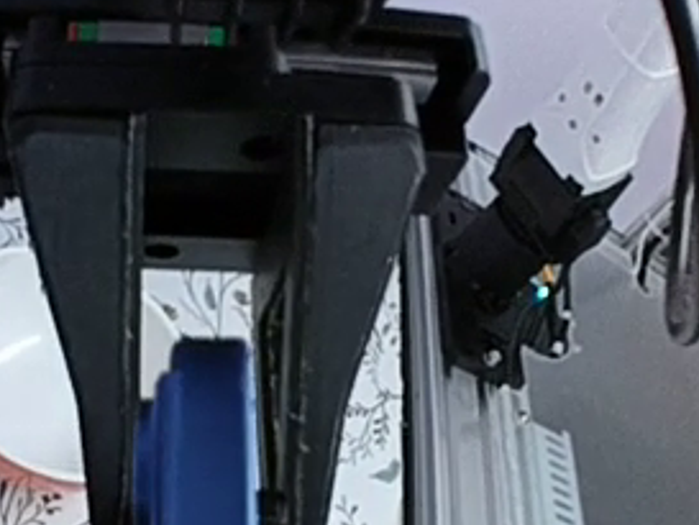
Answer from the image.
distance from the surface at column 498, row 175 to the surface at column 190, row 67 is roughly 49 cm
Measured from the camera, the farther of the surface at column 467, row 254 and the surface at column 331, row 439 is the surface at column 467, row 254.
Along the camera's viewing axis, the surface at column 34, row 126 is 13 cm out.
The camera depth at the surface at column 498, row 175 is 61 cm.
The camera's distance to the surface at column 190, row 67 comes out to 14 cm.
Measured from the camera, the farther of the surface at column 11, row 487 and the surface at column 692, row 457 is the surface at column 692, row 457.
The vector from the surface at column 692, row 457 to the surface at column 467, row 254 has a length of 28 cm.
